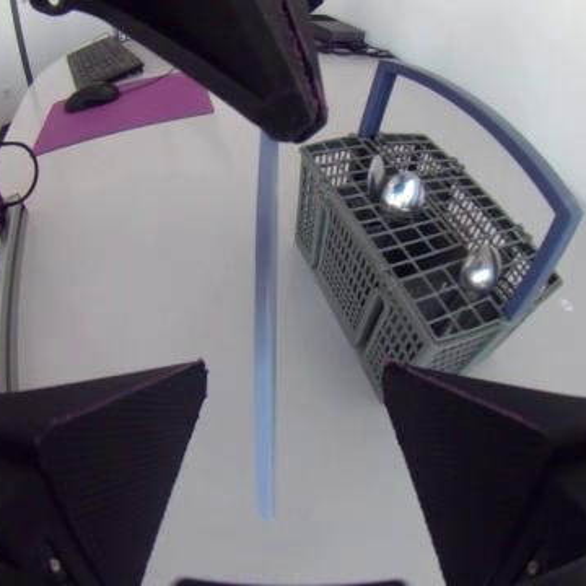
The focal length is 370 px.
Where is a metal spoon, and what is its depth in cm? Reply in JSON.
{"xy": [402, 197], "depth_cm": 26.3}
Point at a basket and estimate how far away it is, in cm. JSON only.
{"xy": [417, 323], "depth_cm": 21.7}
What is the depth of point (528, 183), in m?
0.552
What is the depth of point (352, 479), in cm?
25.8
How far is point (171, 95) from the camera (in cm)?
64.3
